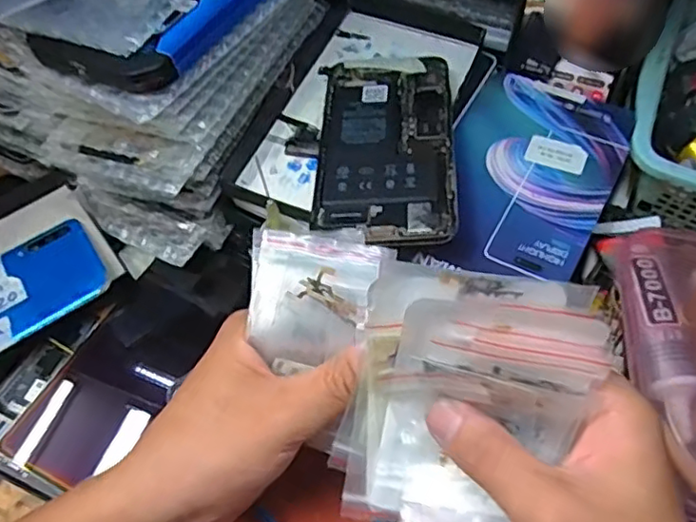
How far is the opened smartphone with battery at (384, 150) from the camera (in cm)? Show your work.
Endpoints: (378, 66), (378, 245)
Physical span: about 10.2 cm
Span in the image = 245 - 66 = 179 px
Focal length: about 620 px
Depth = focal length * physical span / span in the image = 620 * 10.2 / 179 = 35.3 cm
